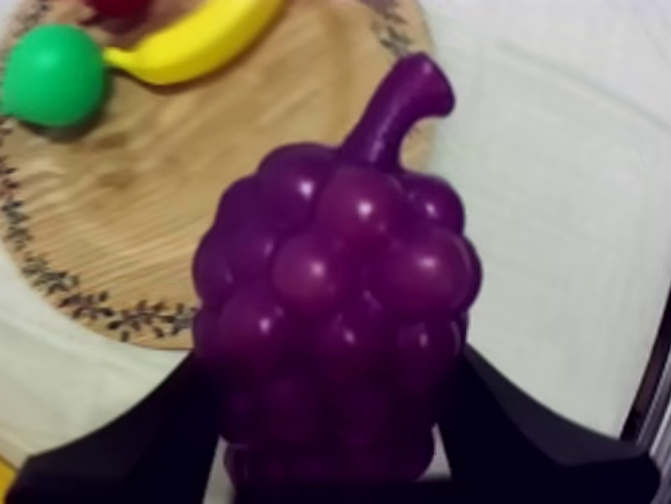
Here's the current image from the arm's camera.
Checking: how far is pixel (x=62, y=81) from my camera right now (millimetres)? 271 millimetres
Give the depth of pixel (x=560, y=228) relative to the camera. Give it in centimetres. 29.7 centimetres
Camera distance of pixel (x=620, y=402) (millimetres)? 288 millimetres
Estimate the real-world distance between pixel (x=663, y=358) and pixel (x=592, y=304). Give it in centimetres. 6.6 centimetres
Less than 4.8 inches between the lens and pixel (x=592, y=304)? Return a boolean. false
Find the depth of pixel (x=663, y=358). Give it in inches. 11.2 inches
